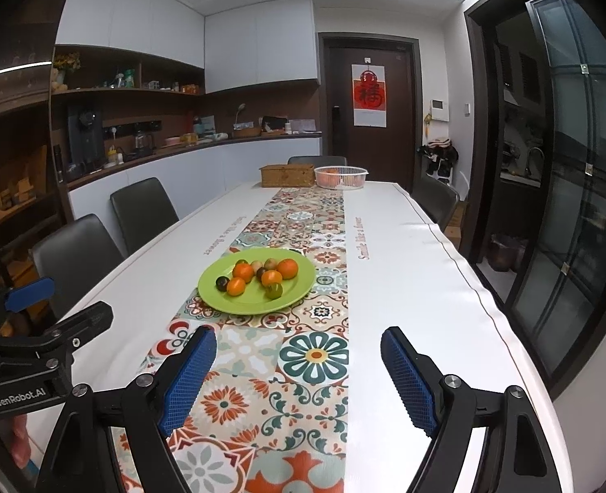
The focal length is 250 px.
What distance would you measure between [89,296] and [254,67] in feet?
7.037

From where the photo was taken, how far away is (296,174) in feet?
3.898

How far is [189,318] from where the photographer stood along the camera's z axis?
1.255 ft

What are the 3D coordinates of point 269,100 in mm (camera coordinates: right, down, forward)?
(-312, -1414, 2130)

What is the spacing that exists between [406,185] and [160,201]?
7.623ft

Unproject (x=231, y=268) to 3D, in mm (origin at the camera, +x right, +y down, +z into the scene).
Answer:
(-147, 45, 507)

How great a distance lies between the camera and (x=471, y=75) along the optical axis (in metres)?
1.319

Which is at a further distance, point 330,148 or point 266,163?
point 330,148

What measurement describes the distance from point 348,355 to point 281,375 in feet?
0.308

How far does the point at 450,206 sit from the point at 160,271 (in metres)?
0.836

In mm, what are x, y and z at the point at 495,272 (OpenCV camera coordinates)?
(1698, 201, 1732)

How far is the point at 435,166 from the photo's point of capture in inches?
77.48

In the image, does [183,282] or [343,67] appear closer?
[183,282]

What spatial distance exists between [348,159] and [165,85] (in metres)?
1.940

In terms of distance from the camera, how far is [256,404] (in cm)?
24.6

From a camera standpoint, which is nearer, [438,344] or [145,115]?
[438,344]

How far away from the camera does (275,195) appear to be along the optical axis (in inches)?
42.87

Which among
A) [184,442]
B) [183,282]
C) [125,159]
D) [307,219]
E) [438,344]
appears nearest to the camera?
[184,442]

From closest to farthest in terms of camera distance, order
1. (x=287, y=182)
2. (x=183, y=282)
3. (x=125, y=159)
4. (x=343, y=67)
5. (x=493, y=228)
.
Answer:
1. (x=183, y=282)
2. (x=287, y=182)
3. (x=125, y=159)
4. (x=493, y=228)
5. (x=343, y=67)

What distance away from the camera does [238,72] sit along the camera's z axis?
1.787 metres

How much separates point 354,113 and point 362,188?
1575 millimetres

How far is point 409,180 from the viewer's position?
2.444 meters

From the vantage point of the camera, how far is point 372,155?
2.427m
